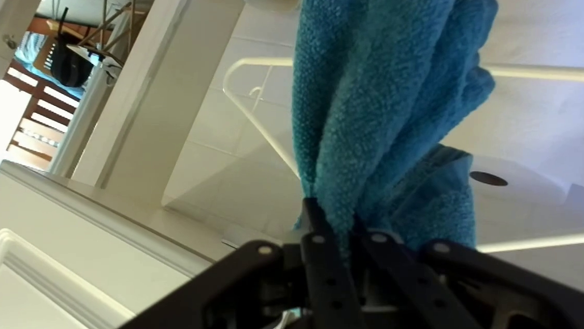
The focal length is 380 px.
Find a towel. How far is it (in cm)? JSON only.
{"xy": [390, 81], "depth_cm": 13.3}
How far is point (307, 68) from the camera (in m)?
0.151
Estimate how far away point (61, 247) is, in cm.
35.5
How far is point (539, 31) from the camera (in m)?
0.402
